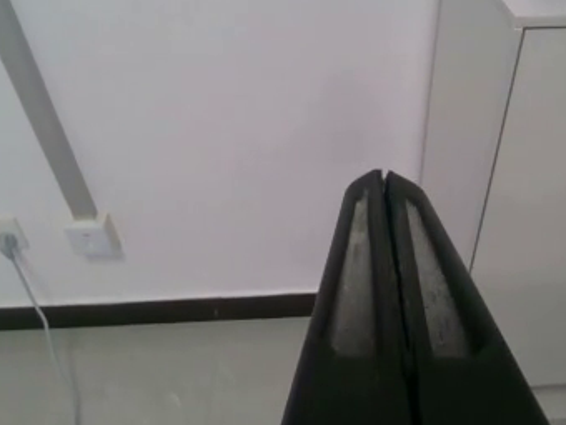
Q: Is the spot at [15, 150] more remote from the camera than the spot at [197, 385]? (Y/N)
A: N
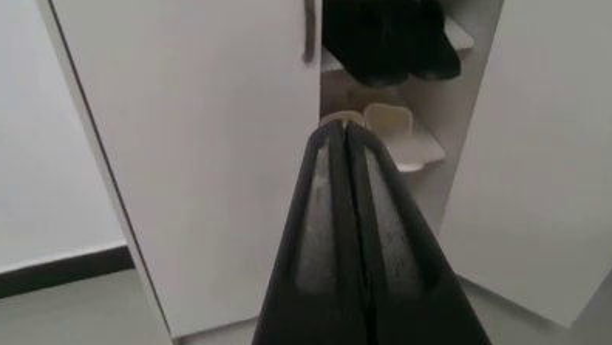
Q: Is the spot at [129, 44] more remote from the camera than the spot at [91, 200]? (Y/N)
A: N
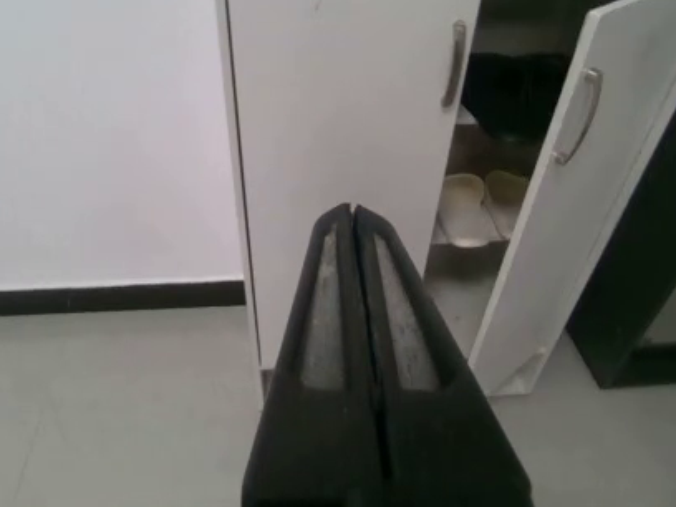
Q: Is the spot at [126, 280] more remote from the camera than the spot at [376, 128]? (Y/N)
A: Y
